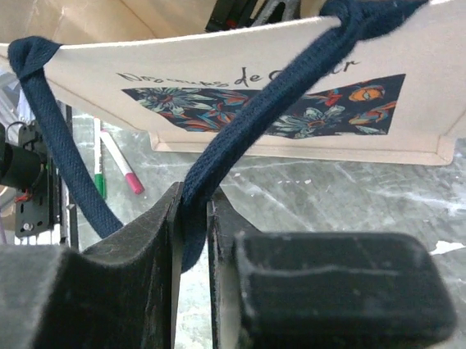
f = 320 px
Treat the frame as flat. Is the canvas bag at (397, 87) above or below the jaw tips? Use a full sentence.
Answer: The canvas bag at (397, 87) appears above the jaw tips in the frame.
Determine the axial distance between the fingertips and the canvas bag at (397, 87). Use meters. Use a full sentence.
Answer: The forward distance from the fingertips along the gripper's pointing direction to the canvas bag at (397, 87) is 0.079 m.
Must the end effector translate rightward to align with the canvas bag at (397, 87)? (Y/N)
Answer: Y
